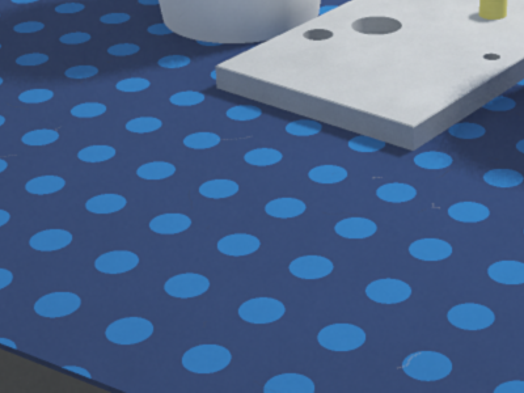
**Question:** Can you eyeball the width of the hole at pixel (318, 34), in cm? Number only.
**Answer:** 1.4

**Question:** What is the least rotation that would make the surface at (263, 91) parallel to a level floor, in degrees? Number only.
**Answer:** 90

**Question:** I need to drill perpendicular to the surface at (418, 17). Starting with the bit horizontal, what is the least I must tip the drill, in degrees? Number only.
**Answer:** 90

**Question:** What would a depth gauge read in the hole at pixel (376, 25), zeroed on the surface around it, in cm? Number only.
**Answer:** 0.8

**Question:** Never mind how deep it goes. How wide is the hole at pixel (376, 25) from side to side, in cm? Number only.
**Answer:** 2.3

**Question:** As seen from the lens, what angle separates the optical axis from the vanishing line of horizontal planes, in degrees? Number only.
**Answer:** 29

